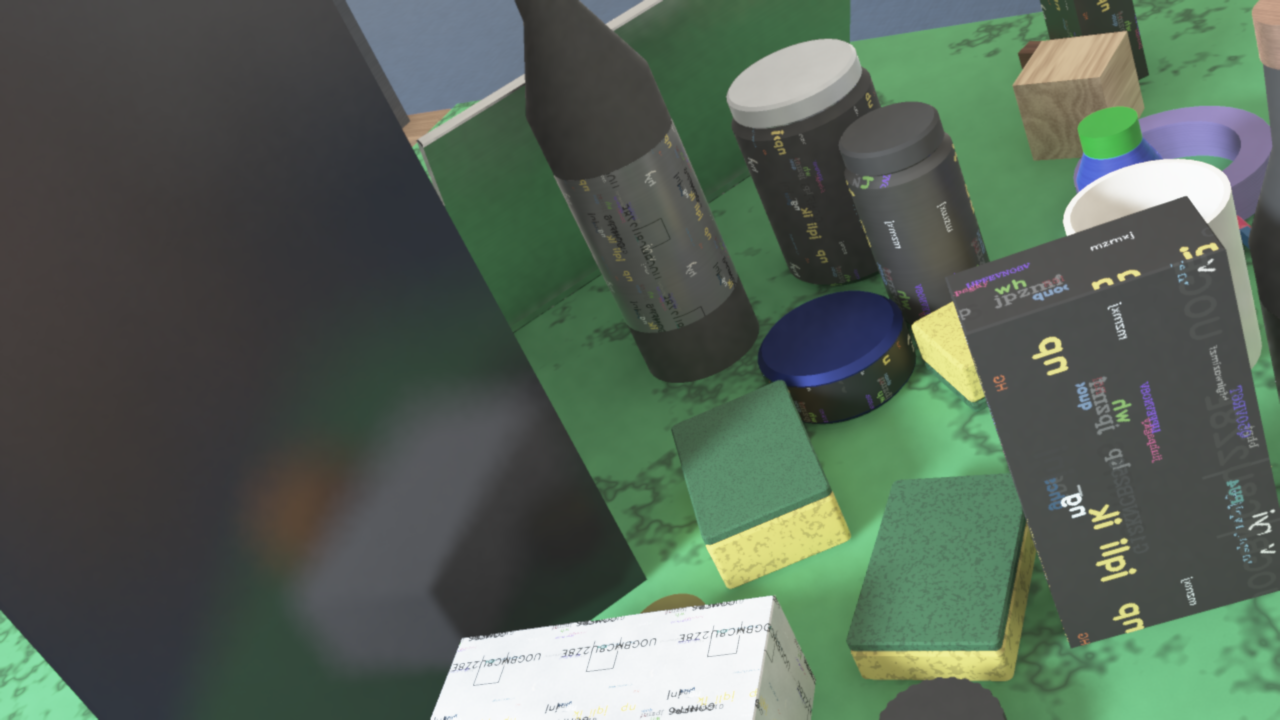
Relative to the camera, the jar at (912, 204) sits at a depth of 76 cm.
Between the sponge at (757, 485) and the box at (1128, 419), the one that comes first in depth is the box.
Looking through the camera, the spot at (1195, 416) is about 53 cm away.
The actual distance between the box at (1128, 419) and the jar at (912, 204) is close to 26 cm.
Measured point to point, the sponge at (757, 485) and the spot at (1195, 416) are 23 cm apart.
